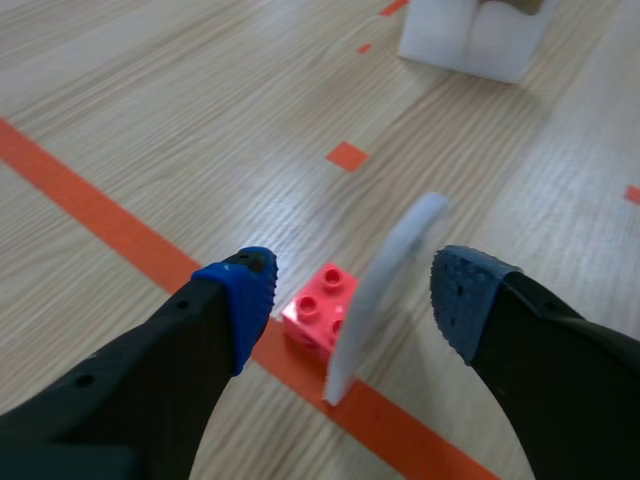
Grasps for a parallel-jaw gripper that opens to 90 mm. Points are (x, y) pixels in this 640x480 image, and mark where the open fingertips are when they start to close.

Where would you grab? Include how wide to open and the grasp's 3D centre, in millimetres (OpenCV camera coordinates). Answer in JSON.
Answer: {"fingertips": [[352, 255], [420, 290]], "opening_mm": 34, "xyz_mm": [28, 11, 179]}

